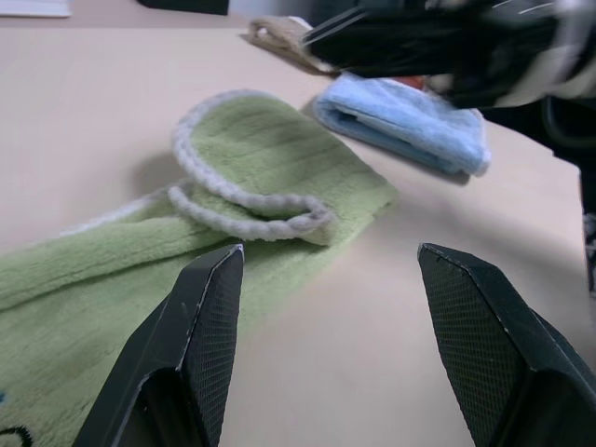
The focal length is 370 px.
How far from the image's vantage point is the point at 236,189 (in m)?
0.186

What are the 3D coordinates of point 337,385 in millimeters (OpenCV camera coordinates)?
(16, 67, 153)

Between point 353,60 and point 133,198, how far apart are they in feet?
0.461

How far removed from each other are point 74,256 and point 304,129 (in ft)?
0.507

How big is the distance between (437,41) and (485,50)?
0.090 ft

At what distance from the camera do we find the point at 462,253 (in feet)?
0.291

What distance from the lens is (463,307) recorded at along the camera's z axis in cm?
7.7

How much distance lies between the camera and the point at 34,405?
117mm

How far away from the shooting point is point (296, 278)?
19.2 centimetres

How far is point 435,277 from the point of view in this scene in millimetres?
95

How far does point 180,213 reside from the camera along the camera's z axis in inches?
7.12

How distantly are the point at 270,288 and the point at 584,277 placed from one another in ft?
0.849

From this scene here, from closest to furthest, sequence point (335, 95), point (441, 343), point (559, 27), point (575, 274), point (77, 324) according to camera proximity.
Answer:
point (441, 343) < point (77, 324) < point (559, 27) < point (575, 274) < point (335, 95)

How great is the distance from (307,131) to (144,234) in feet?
0.419

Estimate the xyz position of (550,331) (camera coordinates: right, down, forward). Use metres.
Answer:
(0.044, 0.019, 0.063)

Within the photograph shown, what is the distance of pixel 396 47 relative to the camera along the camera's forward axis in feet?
0.593

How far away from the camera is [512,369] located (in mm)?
61

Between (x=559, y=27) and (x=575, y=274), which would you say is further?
(x=575, y=274)

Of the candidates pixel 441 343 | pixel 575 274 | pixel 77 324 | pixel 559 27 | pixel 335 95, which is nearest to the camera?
pixel 441 343

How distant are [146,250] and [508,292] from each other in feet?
0.479

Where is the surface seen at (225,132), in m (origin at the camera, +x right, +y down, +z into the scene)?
(-0.043, -0.055, 0.216)

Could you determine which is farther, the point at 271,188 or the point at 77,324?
the point at 271,188

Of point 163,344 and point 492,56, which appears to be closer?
point 163,344
